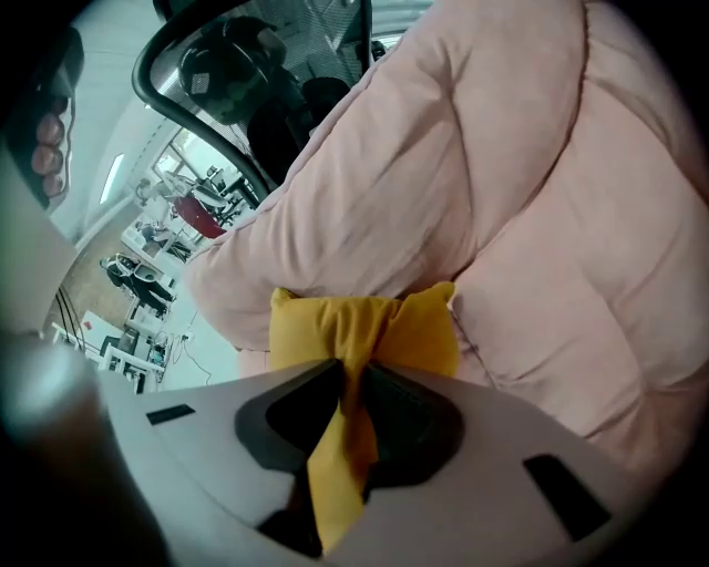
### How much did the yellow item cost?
The photo can't show what the yellow item cost.

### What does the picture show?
A gripper holds a yellow fabric item in front of a large, puffy pink cushion, with an office-like room and people in the background.

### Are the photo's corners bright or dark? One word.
Dark

### Is the cushion near (366, 327) located more distant from the camera compared to the spot at (406, 243)? Reply YES or NO.
NO.

